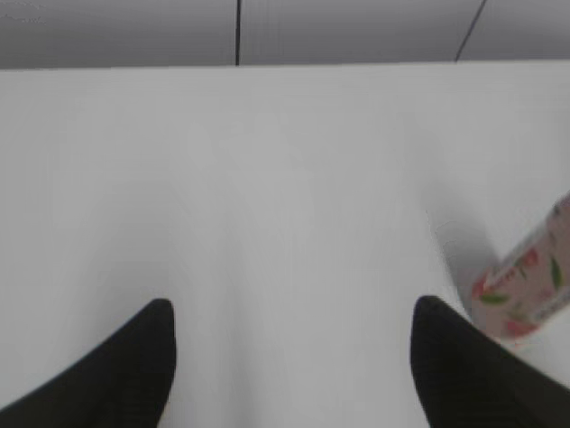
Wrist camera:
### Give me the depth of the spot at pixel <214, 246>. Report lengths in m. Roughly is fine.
0.43 metres.

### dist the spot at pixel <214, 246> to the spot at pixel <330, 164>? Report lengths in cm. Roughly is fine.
17 centimetres.

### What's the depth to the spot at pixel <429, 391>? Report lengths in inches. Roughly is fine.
4 inches.

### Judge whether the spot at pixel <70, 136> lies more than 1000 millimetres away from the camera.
Nope.

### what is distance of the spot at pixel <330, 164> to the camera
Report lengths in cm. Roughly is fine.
51 centimetres.

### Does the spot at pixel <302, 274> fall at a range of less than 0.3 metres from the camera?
Nope.

